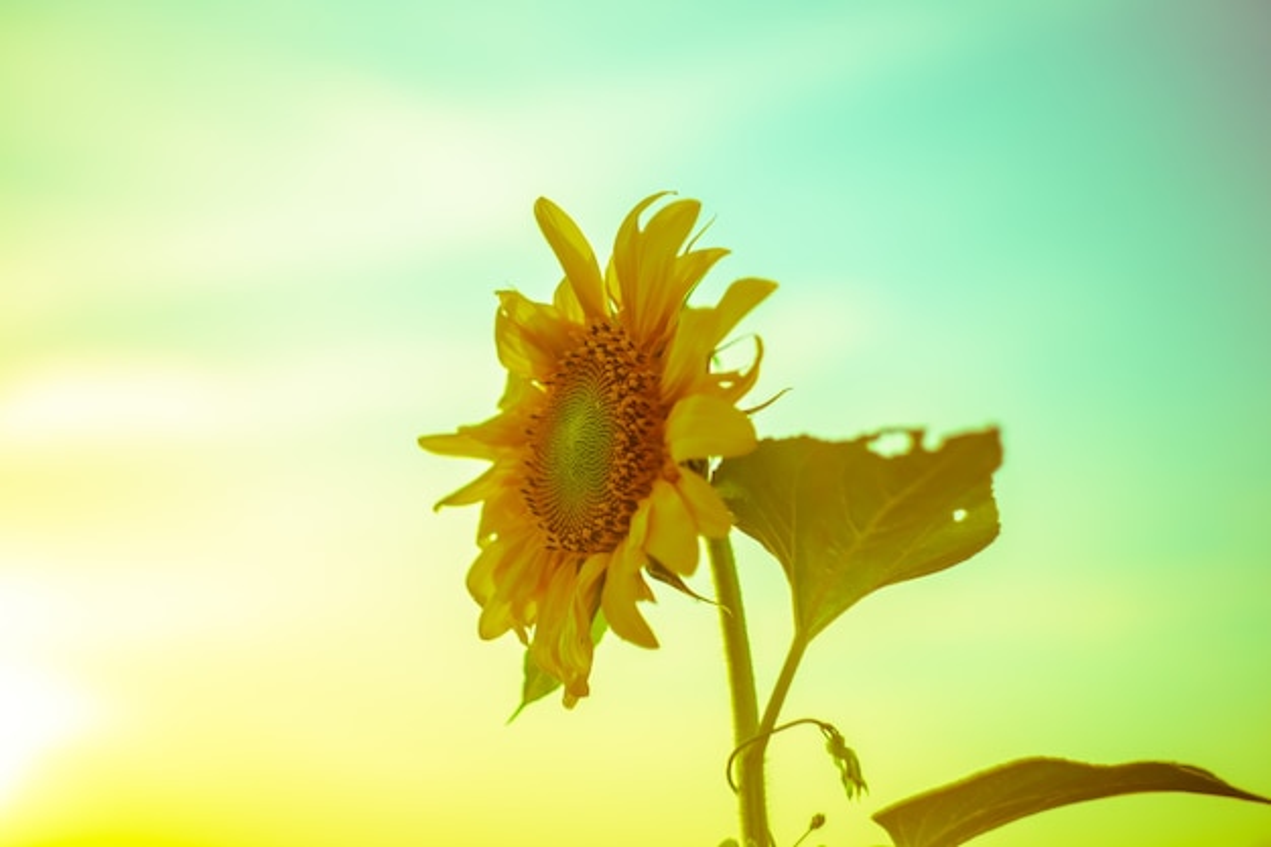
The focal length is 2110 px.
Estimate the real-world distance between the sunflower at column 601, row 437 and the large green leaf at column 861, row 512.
Roughly 10 cm in a straight line.

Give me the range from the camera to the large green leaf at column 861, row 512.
Looks like 66 cm.

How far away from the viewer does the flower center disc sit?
Its depth is about 72 cm.

